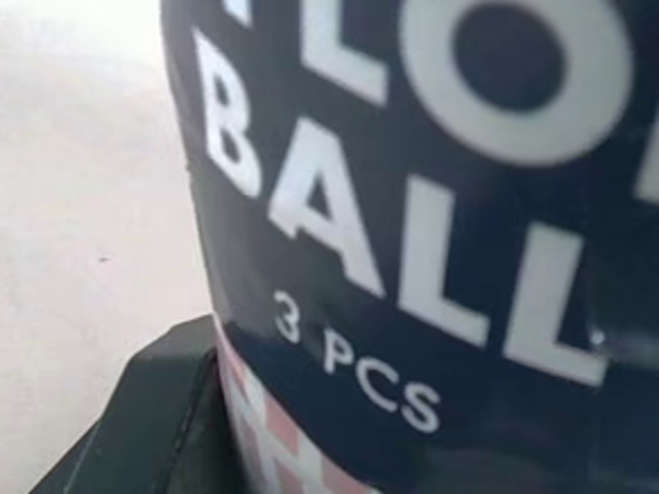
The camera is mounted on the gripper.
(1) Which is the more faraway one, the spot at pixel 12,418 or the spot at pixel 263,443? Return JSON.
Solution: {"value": "spot at pixel 12,418"}
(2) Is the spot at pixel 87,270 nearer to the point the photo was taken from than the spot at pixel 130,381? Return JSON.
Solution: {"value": false}
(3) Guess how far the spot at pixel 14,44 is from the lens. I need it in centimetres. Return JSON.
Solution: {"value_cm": 17.4}
